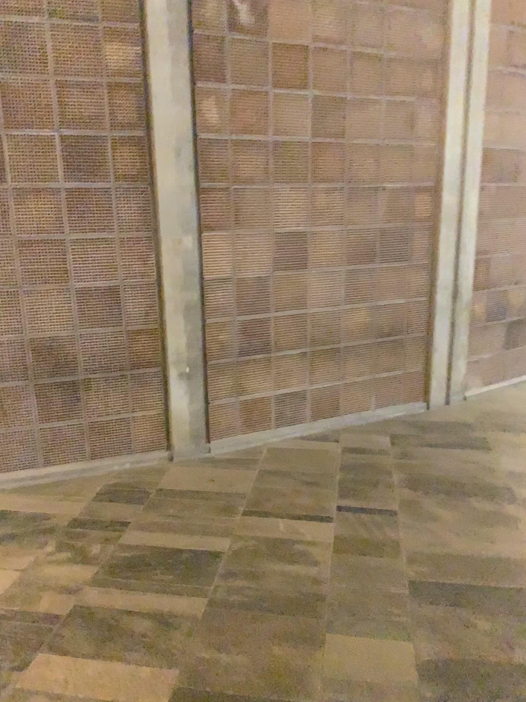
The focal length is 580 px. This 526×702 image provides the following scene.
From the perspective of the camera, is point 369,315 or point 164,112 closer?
point 164,112

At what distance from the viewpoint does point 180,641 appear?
2.00m

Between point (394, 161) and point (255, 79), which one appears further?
point (394, 161)

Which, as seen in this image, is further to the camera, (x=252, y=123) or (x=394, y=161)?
(x=394, y=161)

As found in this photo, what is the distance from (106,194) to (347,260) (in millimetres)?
1539

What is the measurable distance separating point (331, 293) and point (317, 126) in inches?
39.7

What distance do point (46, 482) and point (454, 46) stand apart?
11.9 ft

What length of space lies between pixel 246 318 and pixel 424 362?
56.5 inches

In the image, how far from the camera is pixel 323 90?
11.1 ft

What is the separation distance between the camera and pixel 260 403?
12.0 feet

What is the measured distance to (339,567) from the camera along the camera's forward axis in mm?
2396

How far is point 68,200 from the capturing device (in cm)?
298

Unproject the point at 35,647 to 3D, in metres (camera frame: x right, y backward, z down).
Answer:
(-0.77, -1.99, 1.04)

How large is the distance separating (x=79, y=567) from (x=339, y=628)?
3.60ft

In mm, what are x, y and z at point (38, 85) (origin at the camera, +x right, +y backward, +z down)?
(-1086, -2828, -1254)

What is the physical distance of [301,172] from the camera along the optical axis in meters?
3.45

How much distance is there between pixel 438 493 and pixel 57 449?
2.07 m

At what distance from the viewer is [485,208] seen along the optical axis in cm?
418

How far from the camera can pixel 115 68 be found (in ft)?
9.61

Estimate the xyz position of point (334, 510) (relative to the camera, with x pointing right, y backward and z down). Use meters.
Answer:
(0.35, -2.85, 0.82)

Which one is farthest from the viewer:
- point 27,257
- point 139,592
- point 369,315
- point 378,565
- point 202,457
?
point 369,315

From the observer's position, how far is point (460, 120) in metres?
3.85

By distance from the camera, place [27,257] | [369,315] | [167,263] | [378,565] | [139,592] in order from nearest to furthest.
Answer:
1. [139,592]
2. [378,565]
3. [27,257]
4. [167,263]
5. [369,315]
